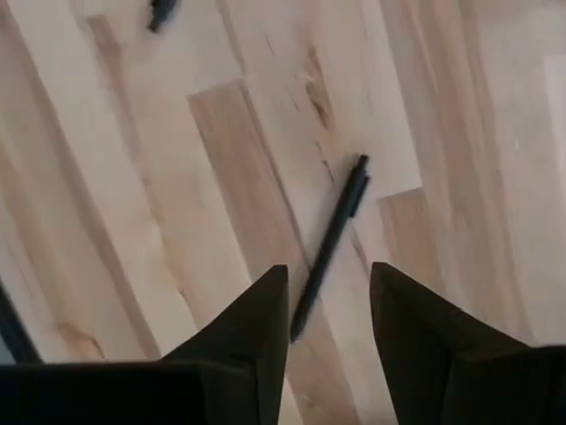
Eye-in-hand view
Which sits closer to the camera, the point at (269, 216) or the point at (379, 311), in this frame?
the point at (379, 311)
Could you estimate how far the point at (105, 105) is from the camera?
25.4 cm
Depth estimate for the point at (159, 300), please.
28.6 cm
Where along the depth axis is the point at (500, 109), counting from the camera?
23.8 cm
What's the range from the camera to the point at (335, 359)?
28.8 cm
